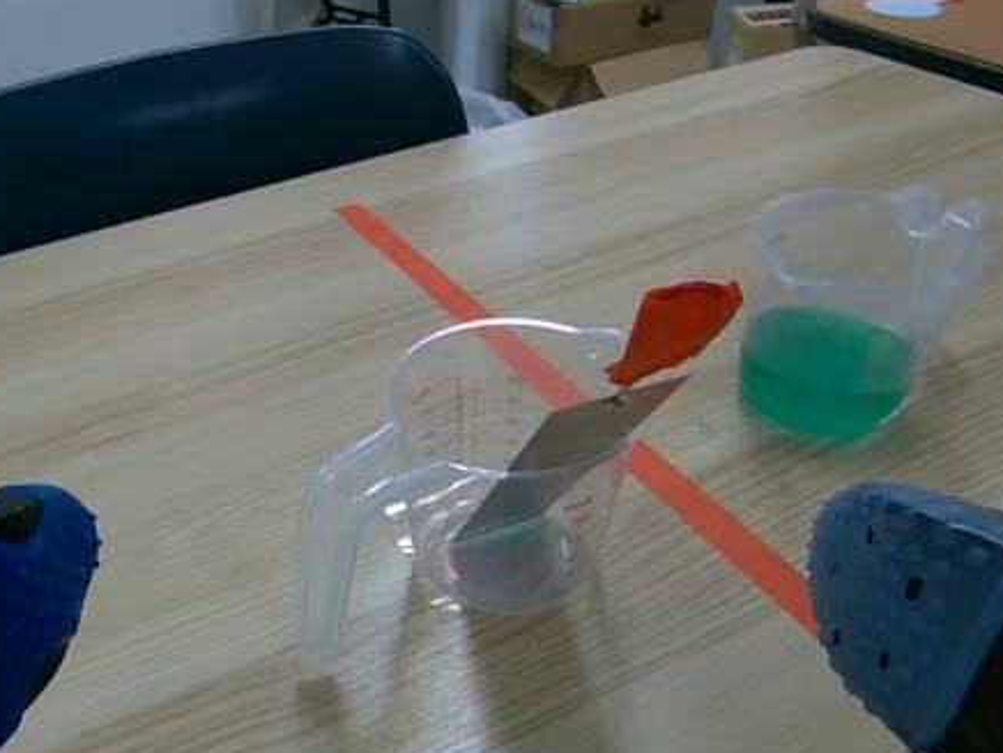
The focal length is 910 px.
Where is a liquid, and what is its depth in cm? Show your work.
Position in the image: (827, 376)
Edge pixels: (744, 354), (906, 395)
Size in pixels = sqrt((906 - 744)^2 + (395 - 354)^2) = 167 px
Physical size ≈ 7.3 cm
Depth = focal length * physical size / size in pixels = 910 * 7.3 / 167 = 39.8 cm
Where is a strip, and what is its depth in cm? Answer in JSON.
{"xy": [755, 560], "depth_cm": 37.3}
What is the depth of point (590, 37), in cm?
217.5
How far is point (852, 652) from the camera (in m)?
0.102
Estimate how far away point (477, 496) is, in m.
0.310
